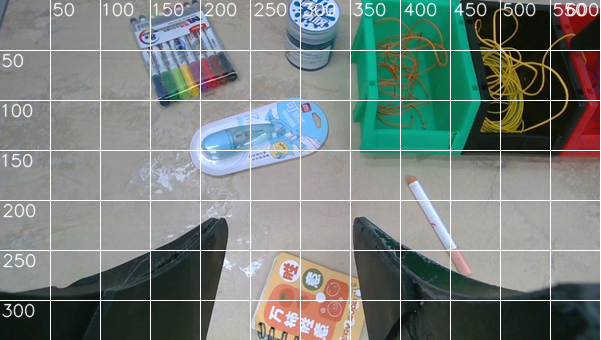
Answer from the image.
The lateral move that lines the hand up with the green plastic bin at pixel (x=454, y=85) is 18.2 cm to the right.
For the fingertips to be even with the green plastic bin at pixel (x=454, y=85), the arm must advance 23.2 cm.
